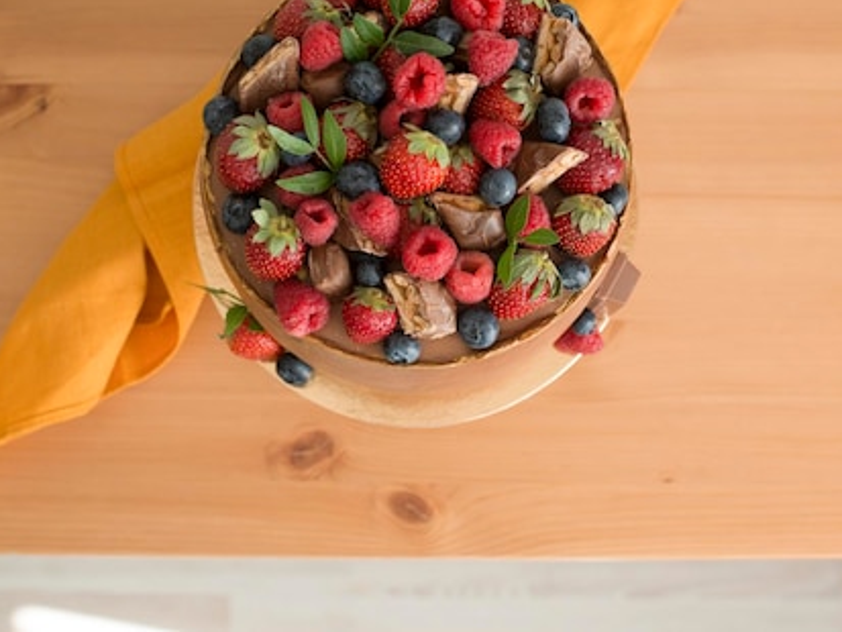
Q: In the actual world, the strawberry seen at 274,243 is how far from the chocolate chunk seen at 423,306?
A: Roughly 6.5 cm.
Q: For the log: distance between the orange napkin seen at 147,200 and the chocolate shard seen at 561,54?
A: Looks like 24.1 cm.
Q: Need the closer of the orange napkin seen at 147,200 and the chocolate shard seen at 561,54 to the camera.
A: The chocolate shard, it seems.
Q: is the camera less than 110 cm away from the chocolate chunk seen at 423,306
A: Yes.
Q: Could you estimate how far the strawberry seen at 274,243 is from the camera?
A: Somewhere near 63.9 cm.
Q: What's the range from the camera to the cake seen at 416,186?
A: Roughly 64.1 cm.
